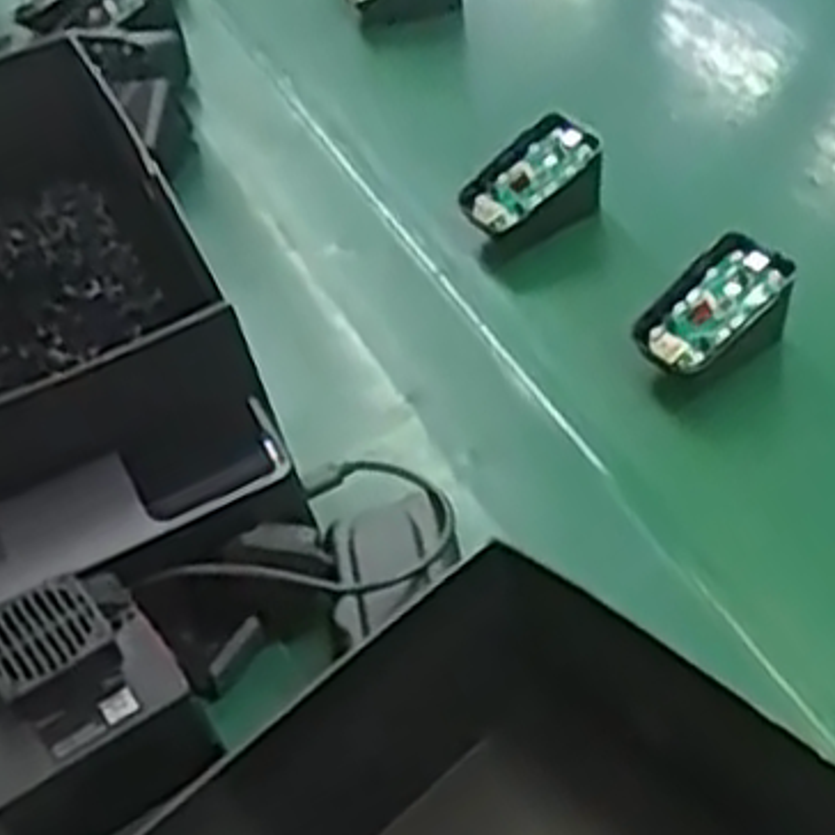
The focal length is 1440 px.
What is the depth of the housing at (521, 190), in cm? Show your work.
Endpoints: (484, 237), (598, 137)
True span ≈ 7.4 cm
Span in the image = sqrt((598 - 484)^2 + (237 - 137)^2) = 152 px
Distance from the camera = focal length * true span / span in the image = 1440 * 7.4 / 152 = 70.1 cm
